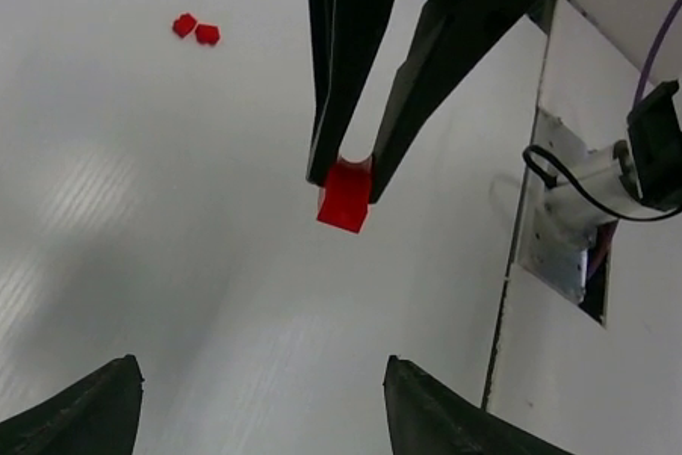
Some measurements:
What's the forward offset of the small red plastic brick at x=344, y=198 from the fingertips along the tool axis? 7.9 centimeters
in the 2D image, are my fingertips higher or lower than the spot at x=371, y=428 higher
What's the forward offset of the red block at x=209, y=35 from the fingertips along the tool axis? 34.3 centimeters
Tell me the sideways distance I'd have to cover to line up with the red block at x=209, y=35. left 4.7 centimeters
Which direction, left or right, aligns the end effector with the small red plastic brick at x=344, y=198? right
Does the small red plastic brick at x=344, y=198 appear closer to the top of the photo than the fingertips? yes
